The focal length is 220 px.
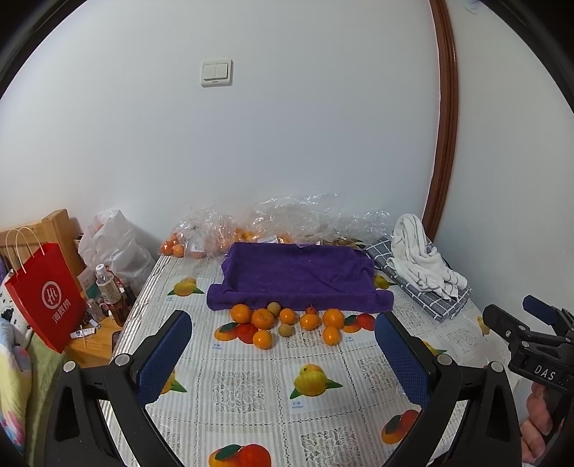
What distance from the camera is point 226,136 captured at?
0.559m

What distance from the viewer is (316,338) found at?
15.30 inches

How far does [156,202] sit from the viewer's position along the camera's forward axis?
62.5 cm

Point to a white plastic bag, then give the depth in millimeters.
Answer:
[114,244], 502 millimeters

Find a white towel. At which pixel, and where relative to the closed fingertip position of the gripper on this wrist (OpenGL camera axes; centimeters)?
[423, 255], offset (36.5, 1.9, -36.1)

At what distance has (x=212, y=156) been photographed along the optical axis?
58.2cm

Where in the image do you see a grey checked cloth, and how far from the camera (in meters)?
(448,308), 0.410 meters

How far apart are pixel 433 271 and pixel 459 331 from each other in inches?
6.79

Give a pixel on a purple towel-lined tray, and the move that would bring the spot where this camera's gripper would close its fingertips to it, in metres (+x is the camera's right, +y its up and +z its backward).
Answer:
(297, 276), offset (0.034, -0.033, -0.410)

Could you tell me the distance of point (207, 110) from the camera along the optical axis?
51.2cm

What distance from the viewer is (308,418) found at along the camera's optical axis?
0.818ft

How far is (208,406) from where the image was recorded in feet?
0.824

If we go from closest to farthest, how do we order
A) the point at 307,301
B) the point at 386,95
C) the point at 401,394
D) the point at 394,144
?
the point at 401,394
the point at 307,301
the point at 386,95
the point at 394,144

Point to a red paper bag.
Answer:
[43,294]

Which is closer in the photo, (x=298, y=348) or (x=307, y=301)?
(x=298, y=348)

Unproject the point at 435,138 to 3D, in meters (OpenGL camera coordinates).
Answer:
(0.573, 0.417, -0.608)

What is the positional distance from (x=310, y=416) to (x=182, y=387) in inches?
7.92

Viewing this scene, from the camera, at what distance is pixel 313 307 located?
17.08 inches

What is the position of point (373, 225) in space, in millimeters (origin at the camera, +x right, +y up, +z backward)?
(260, 69, -604)

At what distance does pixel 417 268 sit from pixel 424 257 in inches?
1.39

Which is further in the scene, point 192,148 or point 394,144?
point 394,144

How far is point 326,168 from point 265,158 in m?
0.190
